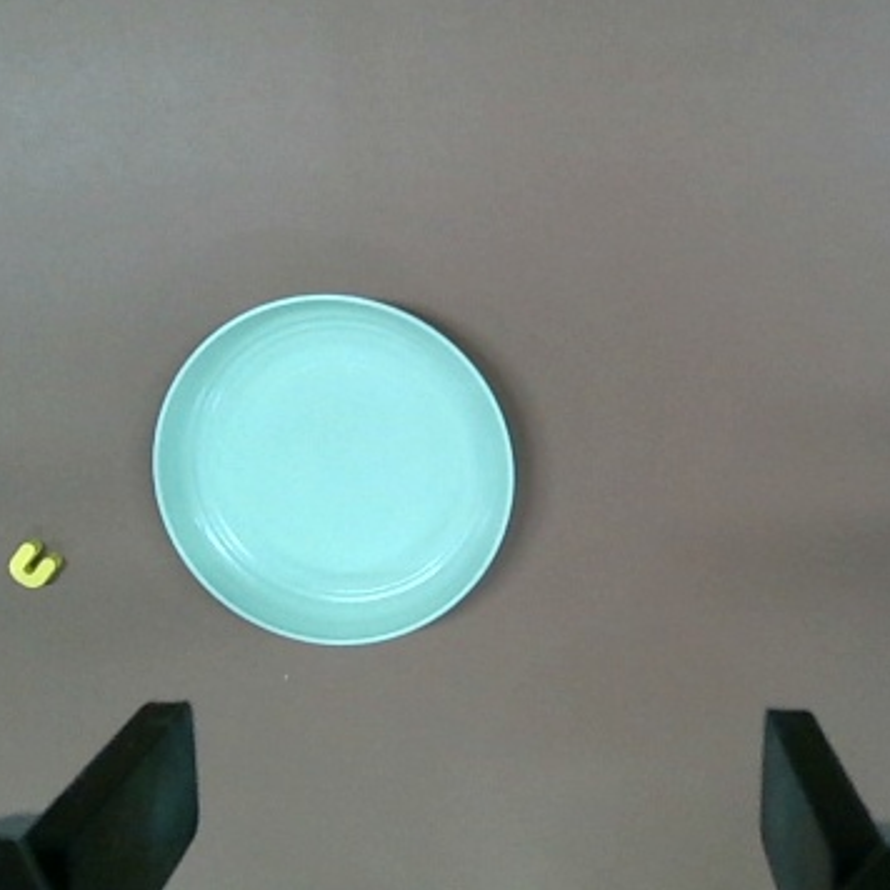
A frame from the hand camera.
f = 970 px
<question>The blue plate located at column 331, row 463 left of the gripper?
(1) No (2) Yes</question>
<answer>(2)</answer>
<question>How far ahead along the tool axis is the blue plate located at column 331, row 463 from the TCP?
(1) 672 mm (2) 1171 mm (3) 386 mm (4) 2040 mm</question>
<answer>(3)</answer>
